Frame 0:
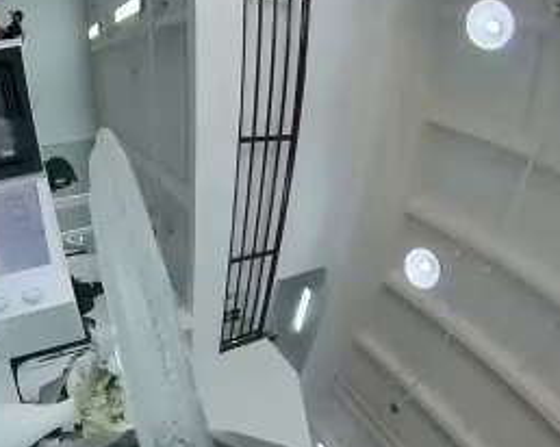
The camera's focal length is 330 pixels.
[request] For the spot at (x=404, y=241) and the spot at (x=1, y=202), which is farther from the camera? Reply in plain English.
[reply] The spot at (x=404, y=241), by depth.
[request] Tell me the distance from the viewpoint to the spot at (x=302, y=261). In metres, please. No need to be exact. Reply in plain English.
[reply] The camera is 4.9 m from the spot at (x=302, y=261).
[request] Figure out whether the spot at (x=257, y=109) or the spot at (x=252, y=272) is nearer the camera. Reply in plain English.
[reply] The spot at (x=257, y=109) is nearer.
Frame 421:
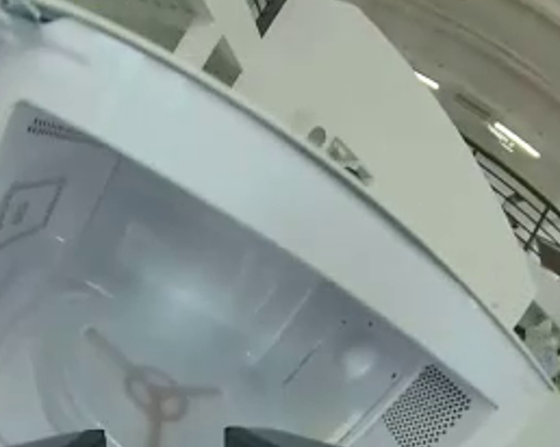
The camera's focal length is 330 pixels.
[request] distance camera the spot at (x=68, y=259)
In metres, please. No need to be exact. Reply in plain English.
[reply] Estimated at 0.3 m.
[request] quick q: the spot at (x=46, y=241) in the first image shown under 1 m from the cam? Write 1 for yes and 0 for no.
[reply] 1
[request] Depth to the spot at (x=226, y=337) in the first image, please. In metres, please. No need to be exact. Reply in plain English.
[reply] Roughly 4.7 m.
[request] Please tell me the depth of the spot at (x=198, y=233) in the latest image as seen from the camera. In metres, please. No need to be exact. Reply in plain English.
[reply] It's 0.4 m away.
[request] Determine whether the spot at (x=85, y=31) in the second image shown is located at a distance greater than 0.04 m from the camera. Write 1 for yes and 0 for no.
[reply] 1
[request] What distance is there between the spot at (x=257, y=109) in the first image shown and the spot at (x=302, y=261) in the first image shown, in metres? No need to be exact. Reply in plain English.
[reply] roughly 2.3 m
